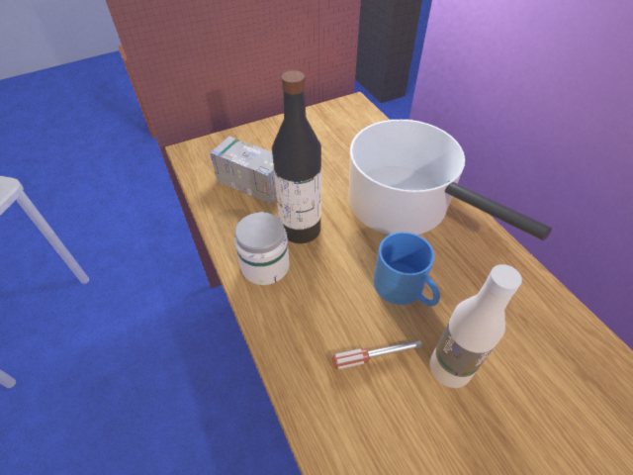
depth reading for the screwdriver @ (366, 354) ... 589mm
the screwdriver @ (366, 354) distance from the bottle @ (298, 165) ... 290mm
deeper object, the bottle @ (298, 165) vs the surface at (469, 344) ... The bottle @ (298, 165)
